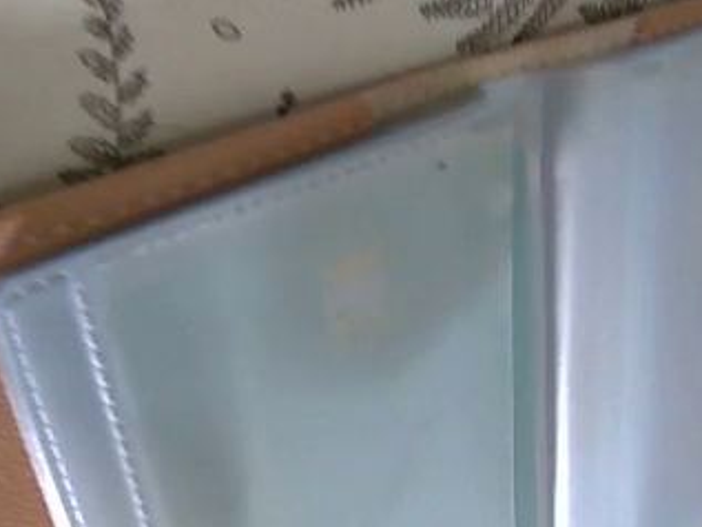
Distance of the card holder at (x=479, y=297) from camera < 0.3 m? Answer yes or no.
yes
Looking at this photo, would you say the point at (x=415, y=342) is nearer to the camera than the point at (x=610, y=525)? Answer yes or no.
yes
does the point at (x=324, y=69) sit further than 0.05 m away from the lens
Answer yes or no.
yes
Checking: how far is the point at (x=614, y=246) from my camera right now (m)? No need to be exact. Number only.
0.13
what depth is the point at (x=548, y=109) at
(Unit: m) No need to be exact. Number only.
0.11
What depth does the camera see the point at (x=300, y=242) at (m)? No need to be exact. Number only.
0.10
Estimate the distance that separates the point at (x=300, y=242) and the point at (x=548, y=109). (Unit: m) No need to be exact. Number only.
0.04
